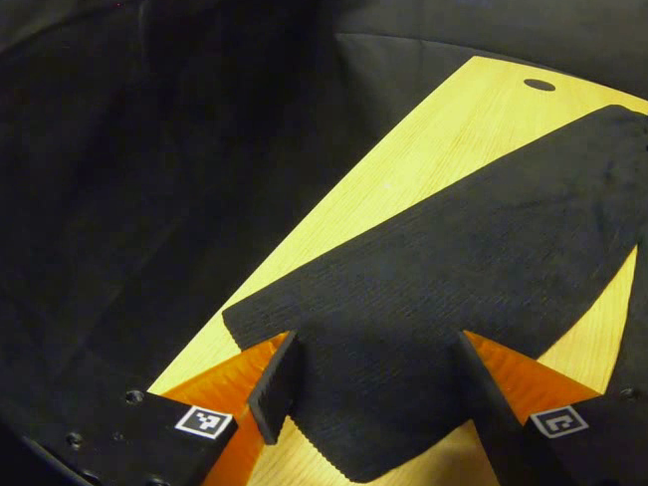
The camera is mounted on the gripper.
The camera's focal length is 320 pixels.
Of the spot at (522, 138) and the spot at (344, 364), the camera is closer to the spot at (344, 364).
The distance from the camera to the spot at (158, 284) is 40.0 cm.
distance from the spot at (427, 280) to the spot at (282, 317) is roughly 7.9 cm
